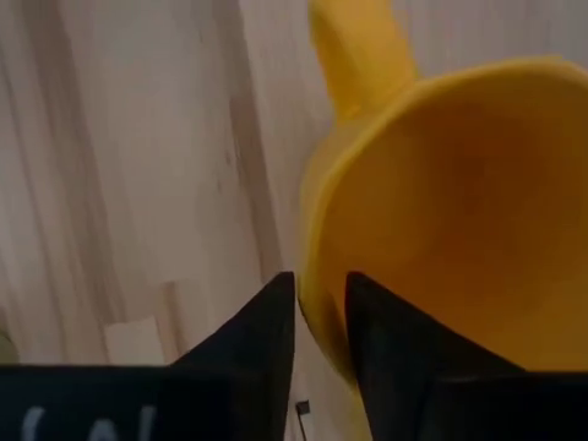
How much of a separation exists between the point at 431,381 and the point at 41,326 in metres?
0.34

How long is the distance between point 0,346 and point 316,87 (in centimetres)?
32.5

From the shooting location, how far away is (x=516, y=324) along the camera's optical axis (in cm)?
13.1

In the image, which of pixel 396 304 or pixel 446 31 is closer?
pixel 396 304

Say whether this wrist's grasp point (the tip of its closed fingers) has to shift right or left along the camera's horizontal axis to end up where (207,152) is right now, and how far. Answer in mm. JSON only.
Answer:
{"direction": "left", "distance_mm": 79}

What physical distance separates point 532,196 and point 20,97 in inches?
13.35

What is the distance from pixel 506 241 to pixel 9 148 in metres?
0.34

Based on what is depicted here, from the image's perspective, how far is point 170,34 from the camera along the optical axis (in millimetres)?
306

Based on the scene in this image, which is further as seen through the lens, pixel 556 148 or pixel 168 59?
pixel 168 59

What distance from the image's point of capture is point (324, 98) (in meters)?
0.33

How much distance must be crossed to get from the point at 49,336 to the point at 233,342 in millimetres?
319

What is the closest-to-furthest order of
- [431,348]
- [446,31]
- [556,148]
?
[431,348], [556,148], [446,31]

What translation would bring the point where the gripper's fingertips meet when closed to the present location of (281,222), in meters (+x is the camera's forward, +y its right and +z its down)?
(0.224, -0.020, -0.019)

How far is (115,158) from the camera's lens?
309 mm

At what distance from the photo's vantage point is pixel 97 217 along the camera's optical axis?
311 millimetres

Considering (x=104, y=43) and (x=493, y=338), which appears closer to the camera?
(x=493, y=338)

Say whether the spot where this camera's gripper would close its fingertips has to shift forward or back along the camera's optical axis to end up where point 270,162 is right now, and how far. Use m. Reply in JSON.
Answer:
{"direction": "forward", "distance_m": 0.218}

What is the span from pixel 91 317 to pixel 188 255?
3.65 inches

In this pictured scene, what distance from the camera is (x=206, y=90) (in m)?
0.31

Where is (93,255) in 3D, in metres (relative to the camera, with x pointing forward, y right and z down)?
(0.314, -0.160, 0.028)

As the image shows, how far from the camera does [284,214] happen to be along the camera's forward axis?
33.4 cm

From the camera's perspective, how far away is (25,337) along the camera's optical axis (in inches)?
12.27

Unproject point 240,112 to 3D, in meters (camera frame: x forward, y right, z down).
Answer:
(0.320, -0.043, -0.087)

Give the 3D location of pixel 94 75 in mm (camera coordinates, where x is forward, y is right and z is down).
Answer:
(301, -152, -111)

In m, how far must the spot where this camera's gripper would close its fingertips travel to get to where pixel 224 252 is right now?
0.23

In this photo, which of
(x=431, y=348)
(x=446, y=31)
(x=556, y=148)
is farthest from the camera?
(x=446, y=31)

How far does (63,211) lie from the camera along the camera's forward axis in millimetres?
307
